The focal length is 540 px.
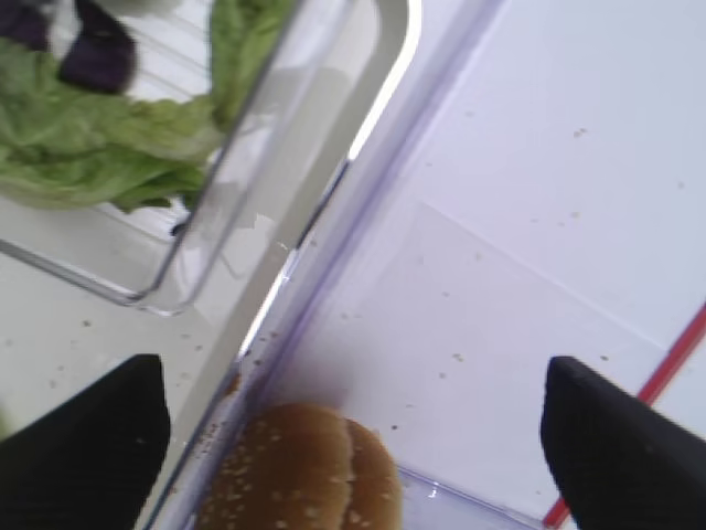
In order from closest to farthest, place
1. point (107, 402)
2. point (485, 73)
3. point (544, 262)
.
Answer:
1. point (107, 402)
2. point (485, 73)
3. point (544, 262)

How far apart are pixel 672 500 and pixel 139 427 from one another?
0.091 metres

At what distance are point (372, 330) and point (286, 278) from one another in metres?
0.045

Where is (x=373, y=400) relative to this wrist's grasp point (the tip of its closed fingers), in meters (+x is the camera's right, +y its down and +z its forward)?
(0.008, 0.037, 0.130)

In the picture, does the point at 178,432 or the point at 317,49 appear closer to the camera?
the point at 317,49

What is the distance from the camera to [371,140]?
0.709 ft

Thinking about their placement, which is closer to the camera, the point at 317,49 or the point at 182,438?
the point at 317,49

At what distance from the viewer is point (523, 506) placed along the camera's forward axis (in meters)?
0.272

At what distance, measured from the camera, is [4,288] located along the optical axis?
22.2 cm

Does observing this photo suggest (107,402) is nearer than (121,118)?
Yes

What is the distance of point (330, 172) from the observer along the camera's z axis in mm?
217

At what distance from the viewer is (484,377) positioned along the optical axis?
250mm

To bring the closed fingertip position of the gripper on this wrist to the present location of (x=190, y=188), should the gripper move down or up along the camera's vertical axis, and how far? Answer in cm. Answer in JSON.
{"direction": "up", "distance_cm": 5.5}

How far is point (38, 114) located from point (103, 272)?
69 millimetres

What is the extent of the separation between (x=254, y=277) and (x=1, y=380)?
0.387ft

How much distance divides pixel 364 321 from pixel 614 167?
12.4 centimetres

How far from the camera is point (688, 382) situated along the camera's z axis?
0.850 ft

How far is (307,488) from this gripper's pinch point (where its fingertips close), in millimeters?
68

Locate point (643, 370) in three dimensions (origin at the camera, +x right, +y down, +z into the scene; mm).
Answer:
(135, 57, 255)

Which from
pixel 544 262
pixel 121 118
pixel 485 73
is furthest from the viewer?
pixel 544 262

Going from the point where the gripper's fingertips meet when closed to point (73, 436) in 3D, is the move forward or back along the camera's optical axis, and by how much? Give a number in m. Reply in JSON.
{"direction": "back", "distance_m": 0.035}

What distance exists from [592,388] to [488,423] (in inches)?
6.65

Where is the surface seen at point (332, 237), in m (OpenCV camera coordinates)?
(-0.010, -0.004, 0.226)

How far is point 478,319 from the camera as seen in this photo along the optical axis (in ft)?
0.793

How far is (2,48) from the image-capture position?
7.16 inches

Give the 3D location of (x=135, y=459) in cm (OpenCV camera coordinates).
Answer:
(-4.2, 4.1, 10.4)

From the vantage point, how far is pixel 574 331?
0.810 feet
